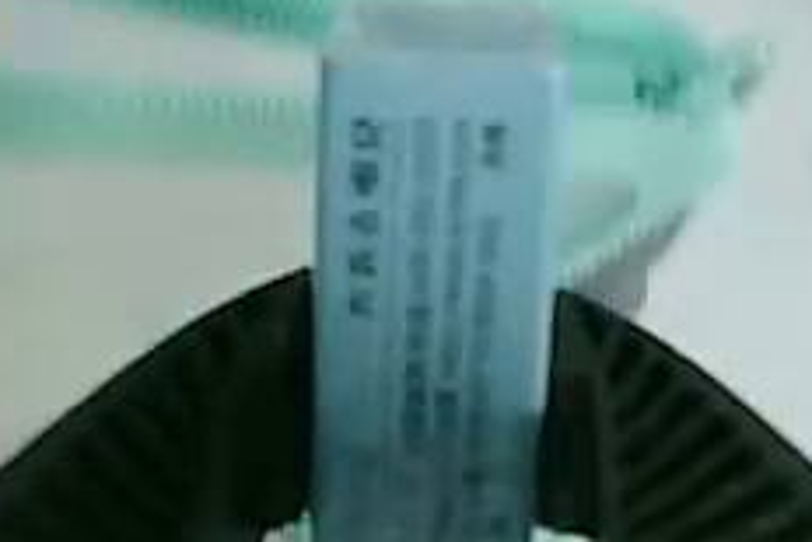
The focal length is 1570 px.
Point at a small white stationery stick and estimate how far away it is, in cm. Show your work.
Position in the image: (435, 180)
Endpoints: (316, 405), (539, 423)
Size in the image = √((539 − 316)² + (423 − 405)²) = 224 px
Actual size ≈ 1.7 cm
Distance = focal length × actual size ÷ size in the image = 1570 × 1.7 ÷ 224 = 11.9 cm
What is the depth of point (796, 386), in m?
0.426
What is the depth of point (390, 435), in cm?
12.0
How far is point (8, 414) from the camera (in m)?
0.331
